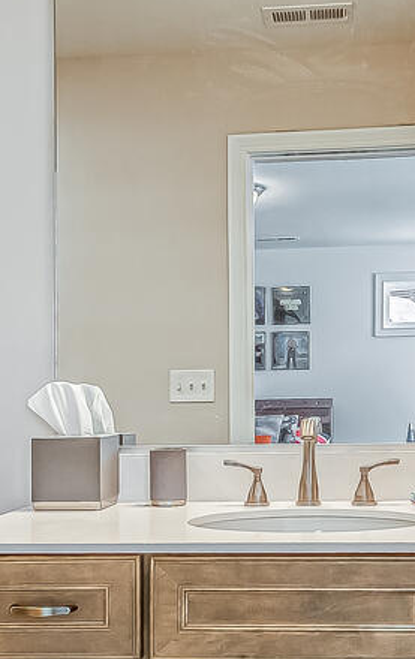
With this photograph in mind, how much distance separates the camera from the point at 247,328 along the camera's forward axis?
2053 mm

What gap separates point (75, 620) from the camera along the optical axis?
1.47 m

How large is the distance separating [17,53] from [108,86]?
20cm

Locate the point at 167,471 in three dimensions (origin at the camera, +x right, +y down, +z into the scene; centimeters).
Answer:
(-8, 27, 196)

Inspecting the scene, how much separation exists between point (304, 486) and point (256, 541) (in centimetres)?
46

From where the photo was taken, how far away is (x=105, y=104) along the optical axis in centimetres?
215

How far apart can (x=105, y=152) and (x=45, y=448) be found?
638 mm

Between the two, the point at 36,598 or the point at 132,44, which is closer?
the point at 36,598

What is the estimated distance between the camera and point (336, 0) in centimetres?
210

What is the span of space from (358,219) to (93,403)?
64cm

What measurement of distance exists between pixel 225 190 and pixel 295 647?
0.99 meters

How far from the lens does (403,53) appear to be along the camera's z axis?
208cm

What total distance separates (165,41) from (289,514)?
0.99 meters

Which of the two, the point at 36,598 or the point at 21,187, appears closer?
the point at 36,598

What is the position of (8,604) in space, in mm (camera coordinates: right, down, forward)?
(-296, 407, 1485)

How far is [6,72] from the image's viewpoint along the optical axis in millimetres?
2172

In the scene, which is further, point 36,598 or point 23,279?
point 23,279

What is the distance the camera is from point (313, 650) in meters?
1.43

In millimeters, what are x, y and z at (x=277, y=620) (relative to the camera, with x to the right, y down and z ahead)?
(102, 420, 1440)

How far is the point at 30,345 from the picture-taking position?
2129mm

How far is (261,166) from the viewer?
2.09m
